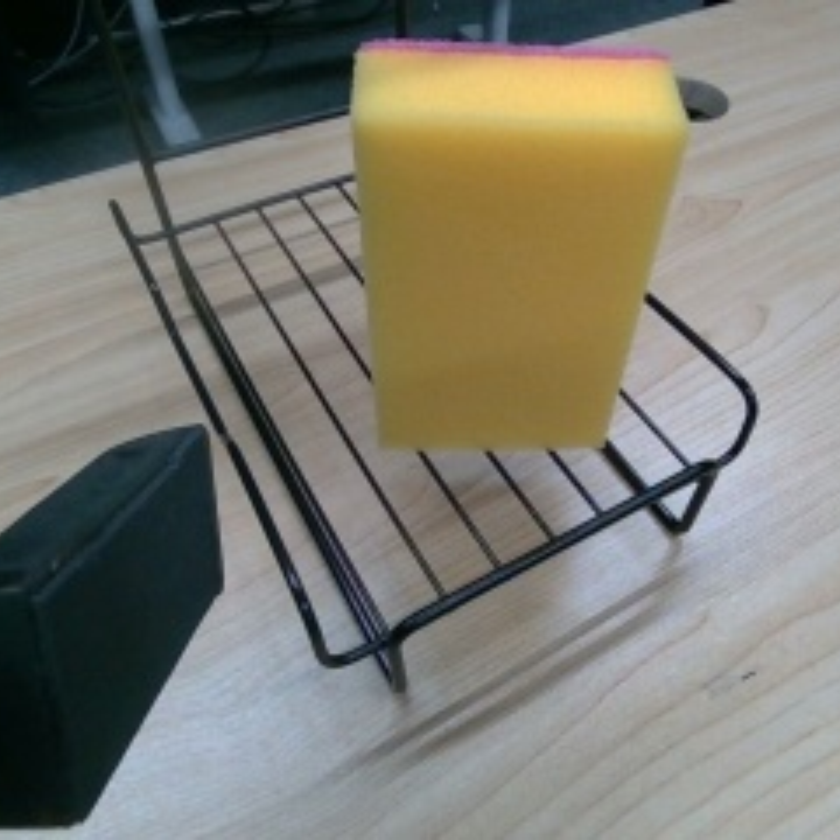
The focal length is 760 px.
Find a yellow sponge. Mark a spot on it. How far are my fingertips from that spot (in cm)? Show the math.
Where the fingertips would meet: pixel (527, 471), depth: about 11.4 cm
Yellow sponge: pixel (516, 138), depth: about 15.0 cm
Ahead = object depth - fingertip depth = 15.0 - 11.4 = 3.6 cm
Right of the fingertips: about 0.1 cm
Down from the fingertips: about -6.3 cm
Straight-line distance = sqrt(ahead^2 + right^2 + down^2) = sqrt(3.6^2 + 0.1^2 + (-6.3)^2) = 7.3 cm
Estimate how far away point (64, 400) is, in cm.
28.5
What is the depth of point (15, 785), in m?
0.065
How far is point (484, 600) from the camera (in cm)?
24.1
